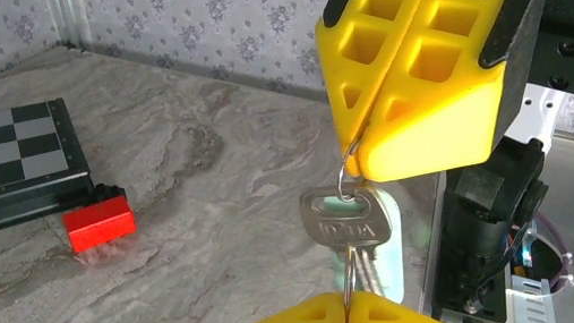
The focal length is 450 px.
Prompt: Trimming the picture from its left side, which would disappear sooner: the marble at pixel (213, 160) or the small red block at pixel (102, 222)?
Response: the small red block

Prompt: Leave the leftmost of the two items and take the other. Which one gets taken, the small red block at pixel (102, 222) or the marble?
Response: the marble

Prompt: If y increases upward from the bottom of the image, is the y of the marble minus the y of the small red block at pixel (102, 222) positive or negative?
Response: positive

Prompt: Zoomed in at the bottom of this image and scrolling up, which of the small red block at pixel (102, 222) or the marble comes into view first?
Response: the small red block

